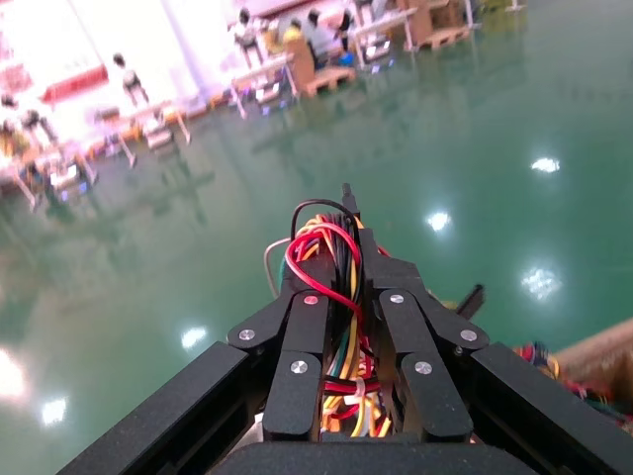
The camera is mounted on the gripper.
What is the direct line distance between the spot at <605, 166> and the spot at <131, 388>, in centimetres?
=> 281.8 cm
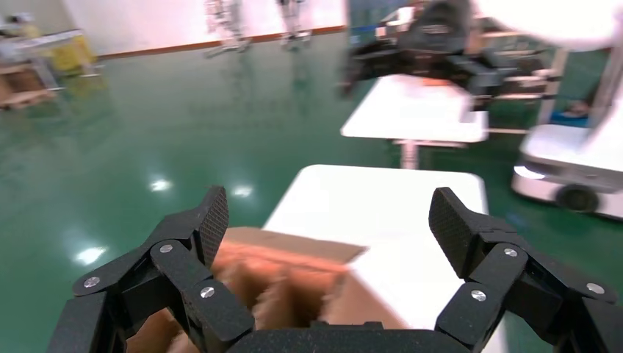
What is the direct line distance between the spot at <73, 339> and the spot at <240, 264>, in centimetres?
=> 42.6 cm
